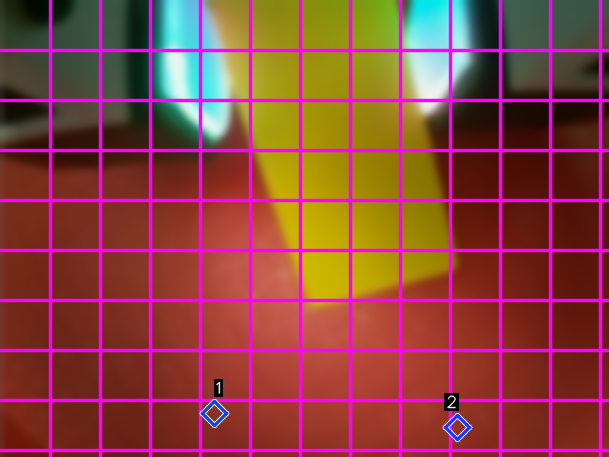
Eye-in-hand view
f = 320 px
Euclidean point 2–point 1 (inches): 2.2
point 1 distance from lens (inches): 2.9
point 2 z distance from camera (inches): 2.4
